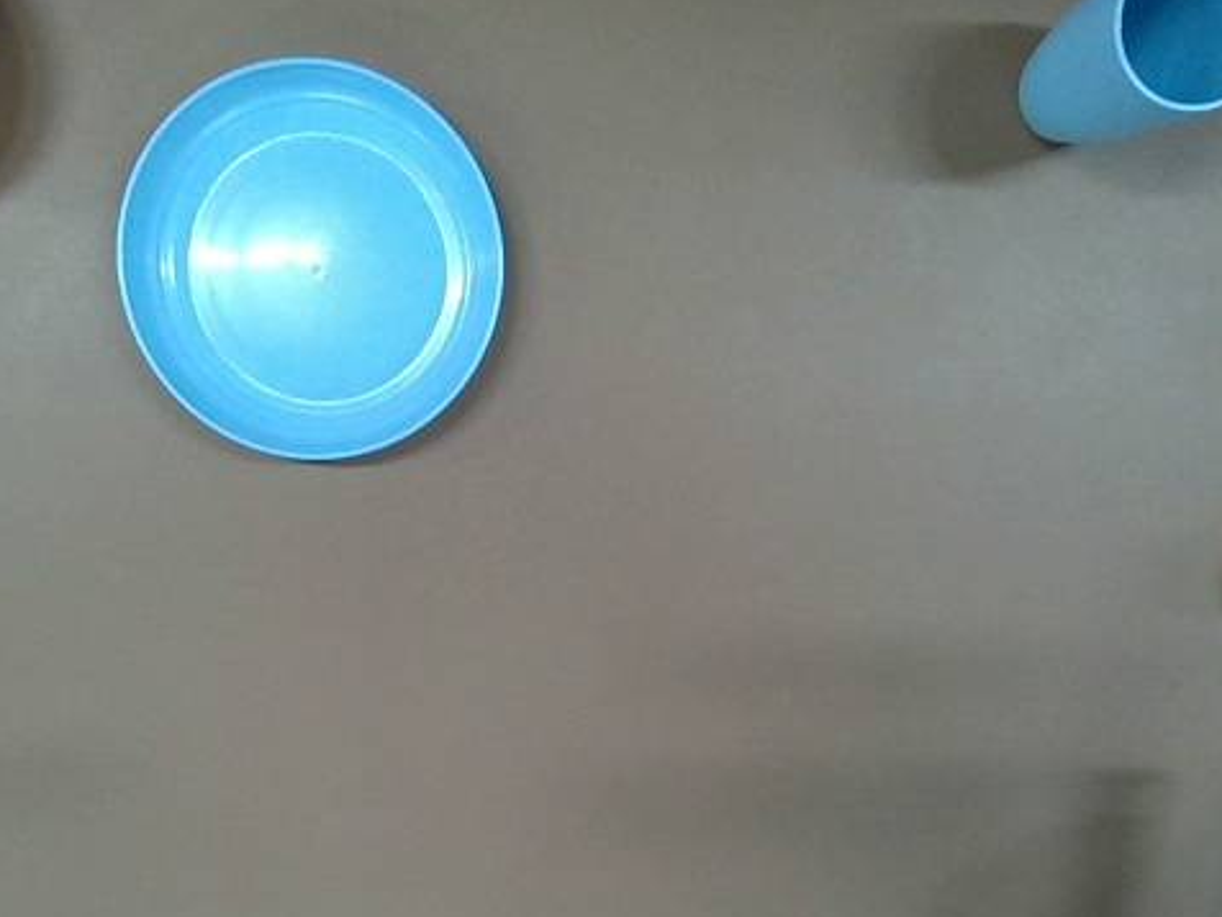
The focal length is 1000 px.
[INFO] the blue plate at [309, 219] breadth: 19.8 cm
